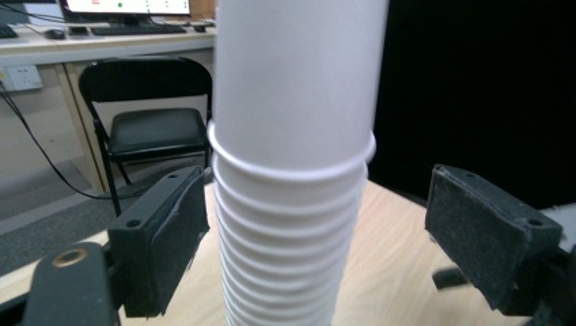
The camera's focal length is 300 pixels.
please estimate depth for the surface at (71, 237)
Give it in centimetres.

125.4

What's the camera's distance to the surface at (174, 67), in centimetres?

102.3

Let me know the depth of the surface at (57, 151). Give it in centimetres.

128.8

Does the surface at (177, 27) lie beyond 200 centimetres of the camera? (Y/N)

N

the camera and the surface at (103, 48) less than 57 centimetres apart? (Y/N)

N

